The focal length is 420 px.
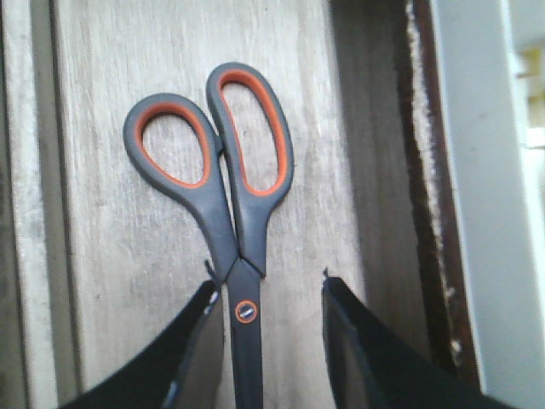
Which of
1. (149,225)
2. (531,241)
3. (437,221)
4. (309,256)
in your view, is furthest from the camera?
(309,256)

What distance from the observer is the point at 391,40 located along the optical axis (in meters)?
0.158

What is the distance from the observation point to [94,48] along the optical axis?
0.203 m

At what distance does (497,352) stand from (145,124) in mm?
174

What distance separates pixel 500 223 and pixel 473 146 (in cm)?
2.6

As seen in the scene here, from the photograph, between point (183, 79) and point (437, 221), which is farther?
point (183, 79)

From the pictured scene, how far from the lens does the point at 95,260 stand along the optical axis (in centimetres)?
19.1

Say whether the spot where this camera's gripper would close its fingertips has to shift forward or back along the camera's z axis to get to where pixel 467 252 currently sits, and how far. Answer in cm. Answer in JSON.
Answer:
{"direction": "forward", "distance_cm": 2.5}

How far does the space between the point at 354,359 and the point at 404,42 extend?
0.372 feet

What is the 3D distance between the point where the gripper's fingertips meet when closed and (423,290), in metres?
0.065

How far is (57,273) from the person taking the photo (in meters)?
0.173

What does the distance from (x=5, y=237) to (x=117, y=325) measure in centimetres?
6.2

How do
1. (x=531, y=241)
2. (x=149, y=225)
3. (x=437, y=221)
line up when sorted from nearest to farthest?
(x=531, y=241) < (x=437, y=221) < (x=149, y=225)

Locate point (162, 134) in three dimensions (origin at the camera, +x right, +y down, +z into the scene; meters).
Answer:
(-0.056, -0.030, 0.207)

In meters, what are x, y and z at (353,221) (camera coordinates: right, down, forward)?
(0.043, 0.015, 0.232)

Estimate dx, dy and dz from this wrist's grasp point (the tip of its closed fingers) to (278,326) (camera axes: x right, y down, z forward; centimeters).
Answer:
(0.0, 3.5, 9.6)

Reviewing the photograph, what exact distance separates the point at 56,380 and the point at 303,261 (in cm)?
12.1

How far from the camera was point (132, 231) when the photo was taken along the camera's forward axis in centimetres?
19.7

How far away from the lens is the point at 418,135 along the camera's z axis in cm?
14.9

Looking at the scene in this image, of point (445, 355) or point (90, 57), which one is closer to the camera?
point (445, 355)

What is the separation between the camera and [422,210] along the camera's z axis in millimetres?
148

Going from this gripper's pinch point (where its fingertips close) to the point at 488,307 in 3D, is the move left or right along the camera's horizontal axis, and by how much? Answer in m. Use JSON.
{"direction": "right", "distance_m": 0.069}

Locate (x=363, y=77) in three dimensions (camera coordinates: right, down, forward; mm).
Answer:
(51, -68, 242)

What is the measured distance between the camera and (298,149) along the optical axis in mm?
228

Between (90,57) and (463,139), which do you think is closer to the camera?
(463,139)

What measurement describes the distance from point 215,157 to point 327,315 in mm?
115

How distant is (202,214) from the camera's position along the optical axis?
20.3cm
